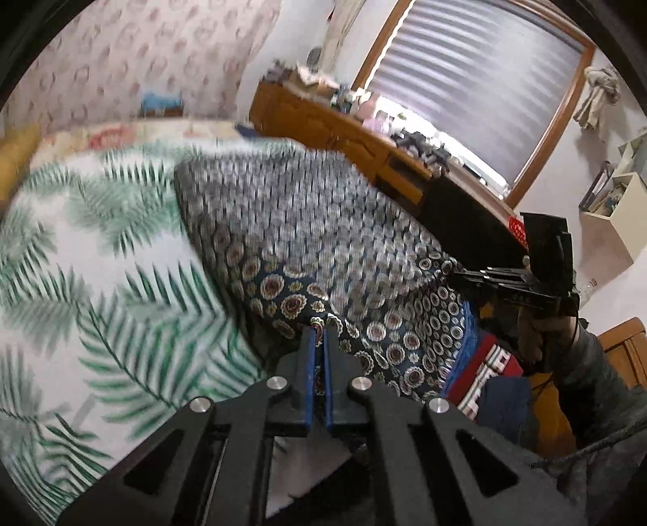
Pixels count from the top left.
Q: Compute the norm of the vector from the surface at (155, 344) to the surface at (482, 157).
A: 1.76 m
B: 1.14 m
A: A
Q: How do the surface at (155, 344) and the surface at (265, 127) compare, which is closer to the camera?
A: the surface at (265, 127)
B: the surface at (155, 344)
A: B
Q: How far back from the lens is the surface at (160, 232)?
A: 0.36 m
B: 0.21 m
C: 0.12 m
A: B
